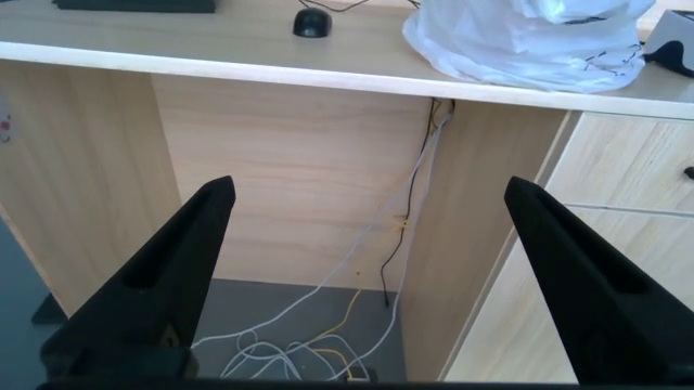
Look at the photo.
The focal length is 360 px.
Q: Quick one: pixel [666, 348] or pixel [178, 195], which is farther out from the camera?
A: pixel [178, 195]
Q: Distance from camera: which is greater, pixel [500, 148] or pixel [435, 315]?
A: pixel [435, 315]
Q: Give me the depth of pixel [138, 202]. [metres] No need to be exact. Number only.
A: 0.81
